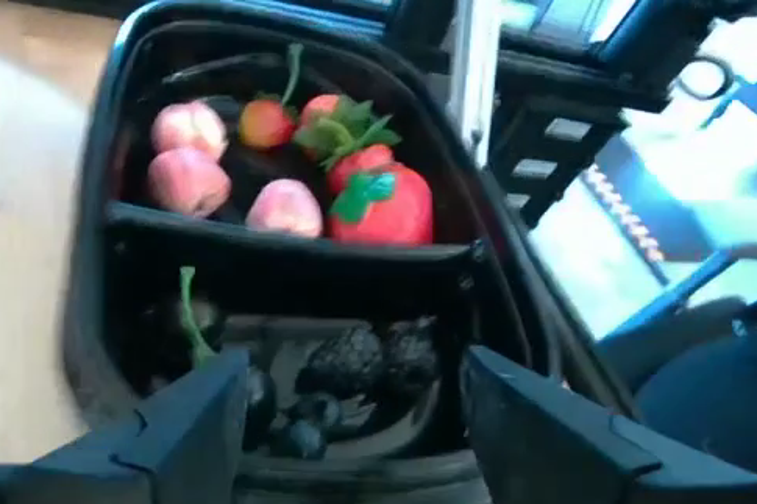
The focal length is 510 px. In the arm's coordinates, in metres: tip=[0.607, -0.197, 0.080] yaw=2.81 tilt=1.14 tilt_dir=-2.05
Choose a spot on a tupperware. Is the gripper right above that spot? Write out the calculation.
Tupperware: pixel (395, 482)
Going straight down, the gripper lands at: (276, 502)
Gap right in the image ≈ 0.016 m
Gap up in the image ≈ -0.013 m, ignoring height (the point only appears above the landing spot because of the viewpoint)
Image right, in the arm's axes = (cos(yaw), sin(yaw)) = (cos(2.81), sin(2.81)) = (-0.946, 0.326)
Image up, in the arm's axes = (-sin(yaw), cos(yaw)) = (-0.326, -0.946)
Move = gap right × image right + gap up × image up = 0.016 × (-0.946, 0.326) + (-0.013) × (-0.326, -0.946) = (-0.011, 0.018) m
New position = tip + move = (0.607, -0.197) + (-0.011, 0.018) = (0.596, -0.179) m
Distance to move = √((-0.011)² + 0.018²) = 0.021 m
Lined up (within 0.02 m)? 0.021 ≥ 0.02, so no
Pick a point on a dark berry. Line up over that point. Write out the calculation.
Dark berry: pixel (344, 367)
Going straight down, the gripper lands at: (276, 502)
Gap right in the image ≈ 0.018 m
Gap up in the image ≈ 0.041 m
Image right, in the arm's axes = (cos(yaw), sin(yaw)) = (cos(2.81), sin(2.81)) = (-0.946, 0.326)
Image up, in the arm's axes = (-sin(yaw), cos(yaw)) = (-0.326, -0.946)
Move = gap right × image right + gap up × image up = 0.018 × (-0.946, 0.326) + 0.041 × (-0.326, -0.946) = (-0.030, -0.033) m
New position = tip + move = (0.607, -0.197) + (-0.030, -0.033) = (0.577, -0.230) m
Distance to move = √((-0.030)² + (-0.033)²) = 0.045 m
Lined up before moving (within 0.02 m)? 0.045 ≥ 0.02, so no
